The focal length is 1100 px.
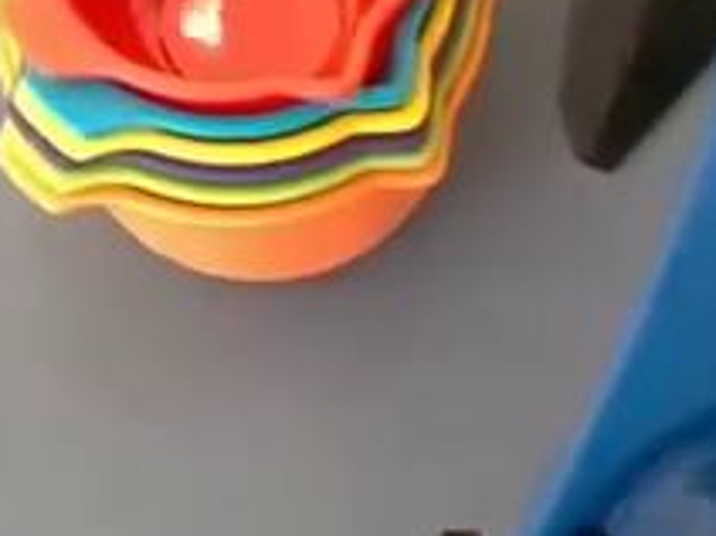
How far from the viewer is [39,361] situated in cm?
22.7

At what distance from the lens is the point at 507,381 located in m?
0.22

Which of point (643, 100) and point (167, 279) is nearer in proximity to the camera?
point (643, 100)

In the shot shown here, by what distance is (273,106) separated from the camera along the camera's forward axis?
0.559ft

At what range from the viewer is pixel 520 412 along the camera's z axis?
0.22 m

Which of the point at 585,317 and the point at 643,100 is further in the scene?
the point at 585,317

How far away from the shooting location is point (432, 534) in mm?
214

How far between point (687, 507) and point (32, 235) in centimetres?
16.8

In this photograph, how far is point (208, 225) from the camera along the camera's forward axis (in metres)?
0.18

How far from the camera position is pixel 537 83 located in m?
0.24

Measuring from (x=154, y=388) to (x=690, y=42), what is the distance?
162 mm

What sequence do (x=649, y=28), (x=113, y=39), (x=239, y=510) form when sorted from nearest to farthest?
(x=649, y=28) → (x=113, y=39) → (x=239, y=510)

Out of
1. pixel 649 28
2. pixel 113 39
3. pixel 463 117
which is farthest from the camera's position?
pixel 463 117

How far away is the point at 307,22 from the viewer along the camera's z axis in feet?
0.63

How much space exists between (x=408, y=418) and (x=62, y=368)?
0.07 metres

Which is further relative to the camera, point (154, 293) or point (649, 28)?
point (154, 293)

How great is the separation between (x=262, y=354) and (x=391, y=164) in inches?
2.51

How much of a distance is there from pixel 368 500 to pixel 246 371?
36 millimetres

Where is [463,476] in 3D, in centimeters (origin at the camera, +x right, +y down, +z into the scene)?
(2.1, 4.2, 21.7)

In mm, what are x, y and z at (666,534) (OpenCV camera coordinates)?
(30, 26, 103)

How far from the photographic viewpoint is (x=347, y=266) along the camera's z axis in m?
0.23

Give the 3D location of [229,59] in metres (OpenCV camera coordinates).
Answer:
(-0.021, -0.034, 0.189)

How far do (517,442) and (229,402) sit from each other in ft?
0.19
